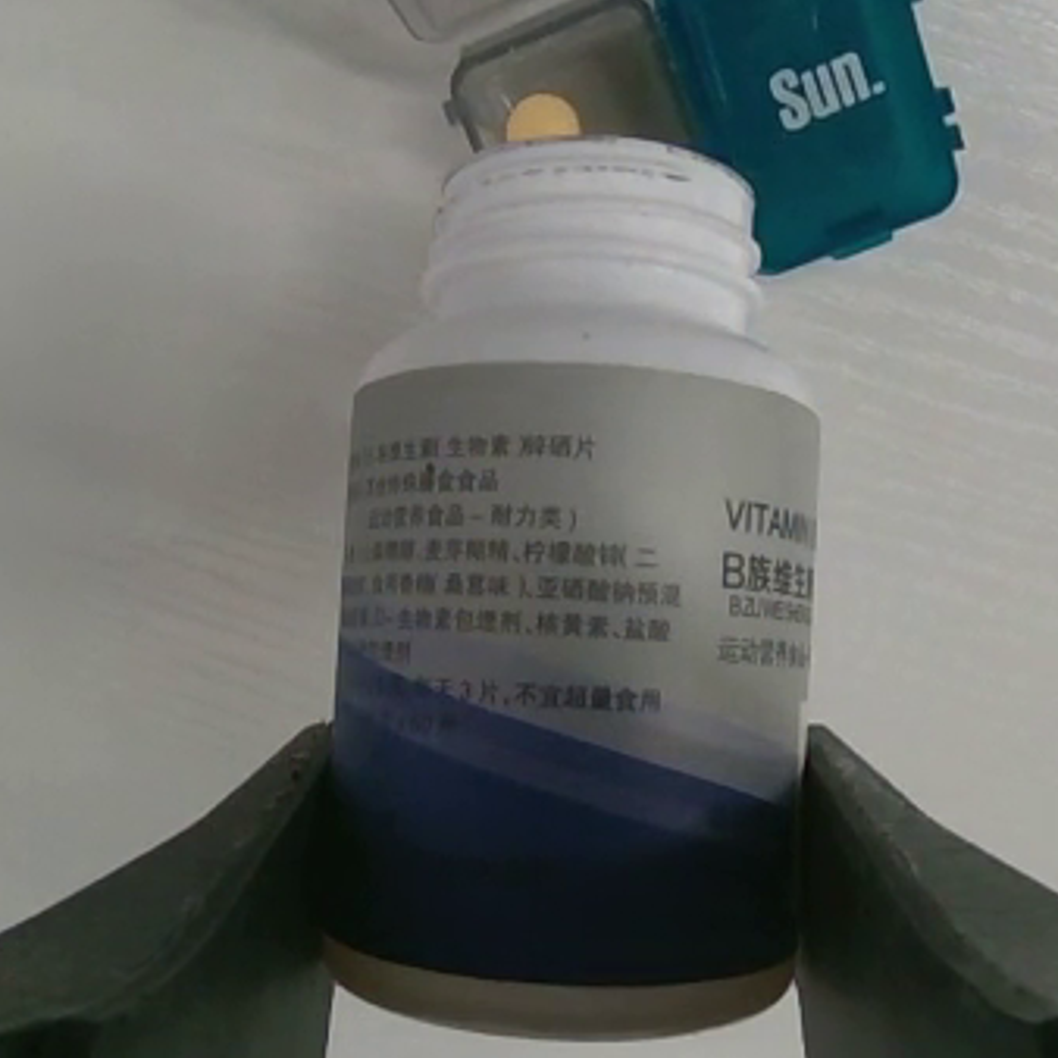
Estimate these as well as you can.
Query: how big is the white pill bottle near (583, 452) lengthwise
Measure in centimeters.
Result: 8.4 cm
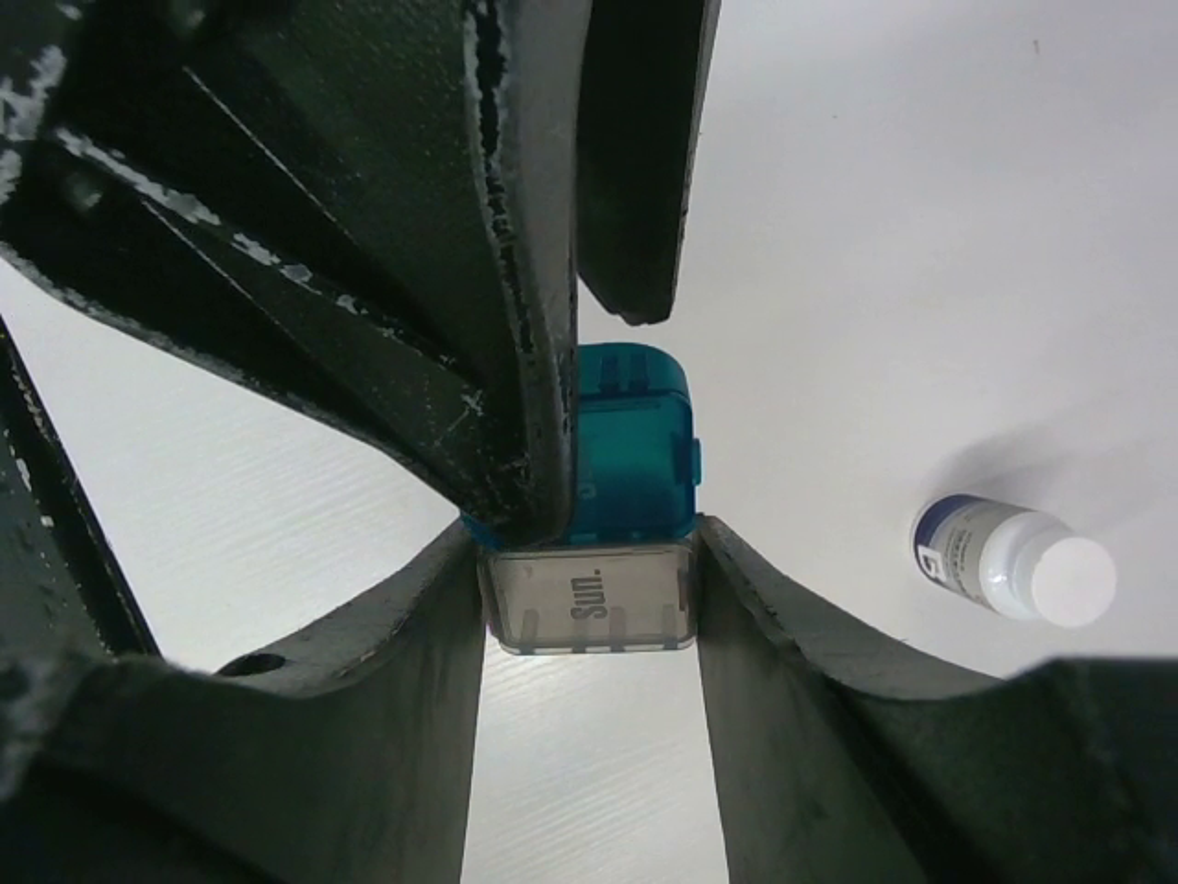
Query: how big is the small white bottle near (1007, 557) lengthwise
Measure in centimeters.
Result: 9.0 cm
